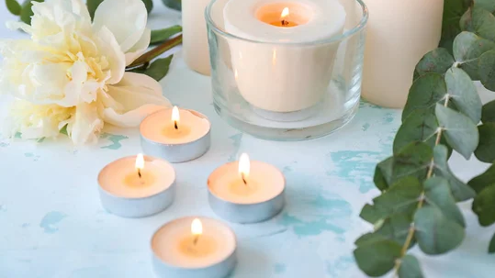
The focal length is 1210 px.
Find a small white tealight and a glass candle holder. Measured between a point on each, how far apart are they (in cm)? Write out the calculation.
Small white tealight: at (246, 191), depth ≈ 61.1 cm
Glass candle holder: at (286, 57), depth ≈ 64.6 cm
Difference across the image ≈ 7.2 cm
Depth difference = 64.6 - 61.1 = 3.5 cm
Distance = √(difference across the image² + depth difference²) = √(7.2² + 3.5²) = 8.0 cm
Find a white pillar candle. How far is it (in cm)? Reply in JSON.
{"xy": [399, 19], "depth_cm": 67.6}
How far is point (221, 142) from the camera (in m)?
0.673
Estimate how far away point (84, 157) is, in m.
0.658
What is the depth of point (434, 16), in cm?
68.1
